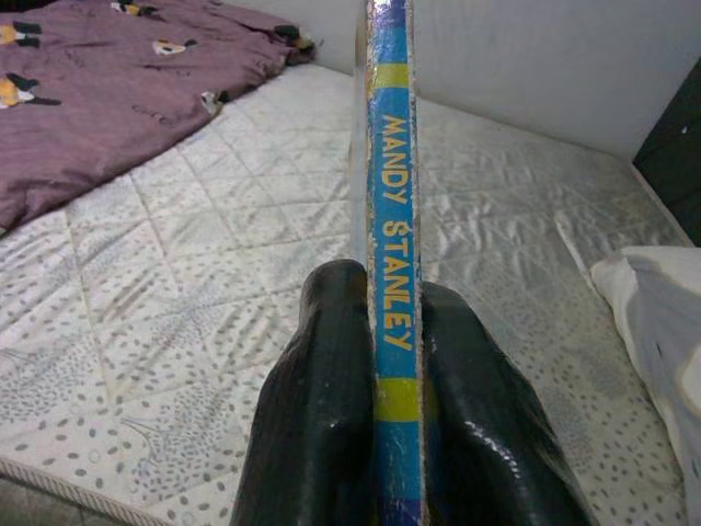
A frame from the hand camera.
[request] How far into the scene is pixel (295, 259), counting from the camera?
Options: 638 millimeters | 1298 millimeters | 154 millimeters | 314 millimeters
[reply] 638 millimeters
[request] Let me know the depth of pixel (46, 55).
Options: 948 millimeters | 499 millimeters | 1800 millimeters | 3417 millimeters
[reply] 948 millimeters
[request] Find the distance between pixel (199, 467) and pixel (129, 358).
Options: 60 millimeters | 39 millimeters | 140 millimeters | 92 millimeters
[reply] 140 millimeters
